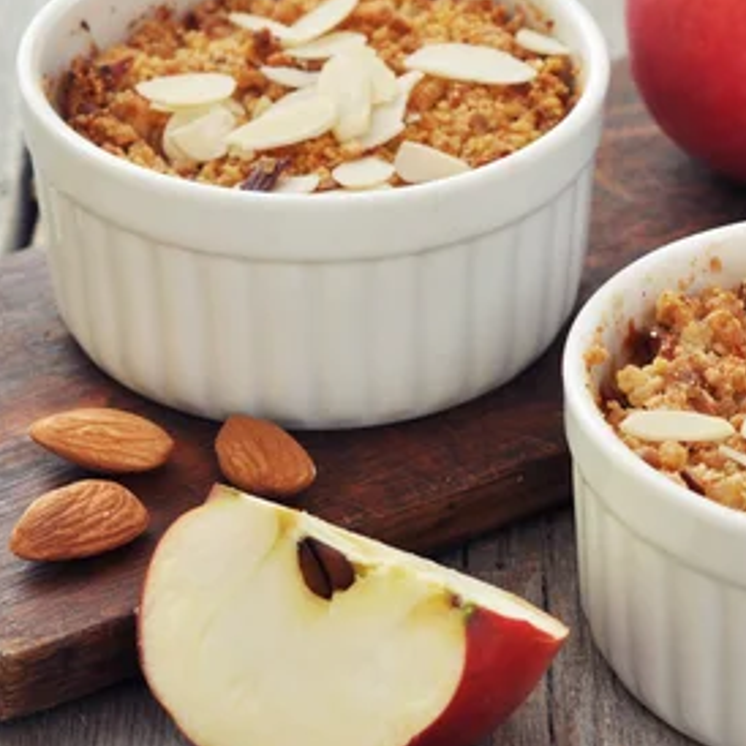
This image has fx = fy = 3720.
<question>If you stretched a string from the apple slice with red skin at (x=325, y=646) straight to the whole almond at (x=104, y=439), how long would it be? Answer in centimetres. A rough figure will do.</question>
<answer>I'd say 8cm.</answer>
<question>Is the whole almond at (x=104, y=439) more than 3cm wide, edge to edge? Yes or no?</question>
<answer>No</answer>
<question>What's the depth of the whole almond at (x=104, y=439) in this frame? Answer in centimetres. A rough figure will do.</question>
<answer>Looks like 61cm.</answer>
